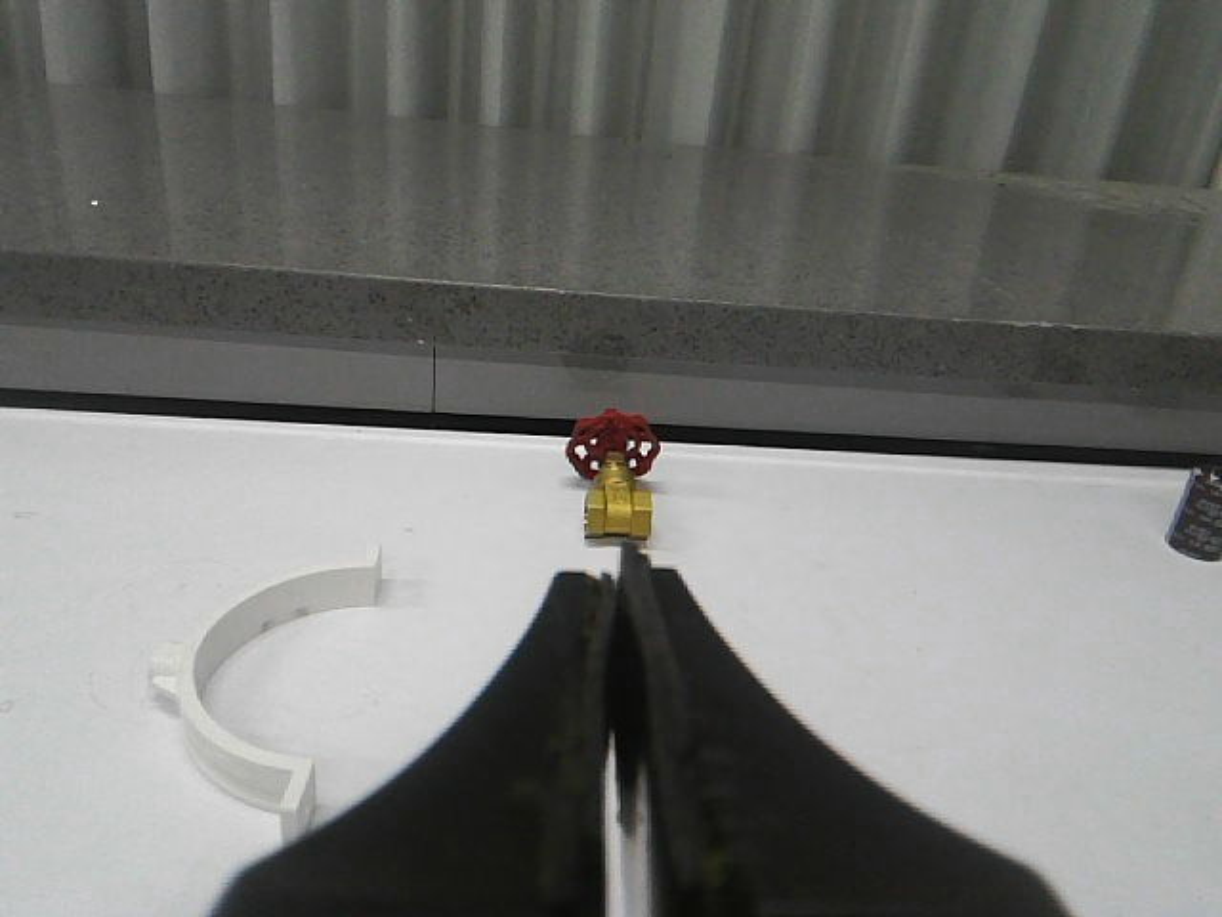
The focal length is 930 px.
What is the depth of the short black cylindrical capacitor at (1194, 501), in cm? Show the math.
Real size ~ 4.9 cm
Opposite edges: (1194, 470), (1194, 556)
Size in pixels = 556 - 470 = 86 px
Distance from the camera = focal length * real size / size in pixels = 930 * 4.9 / 86 = 53.0 cm
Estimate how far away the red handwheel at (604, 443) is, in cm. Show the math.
Real size ~ 5.2 cm
Opposite edges: (567, 445), (659, 441)
Size in pixels = sqrt((659 - 567)**2 + (445 - 441)**2) = 92 px
Distance from the camera = focal length * real size / size in pixels = 930 * 5.2 / 92 = 52.6 cm
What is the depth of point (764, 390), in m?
0.594
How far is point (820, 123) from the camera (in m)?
1.114
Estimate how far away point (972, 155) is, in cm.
114.0
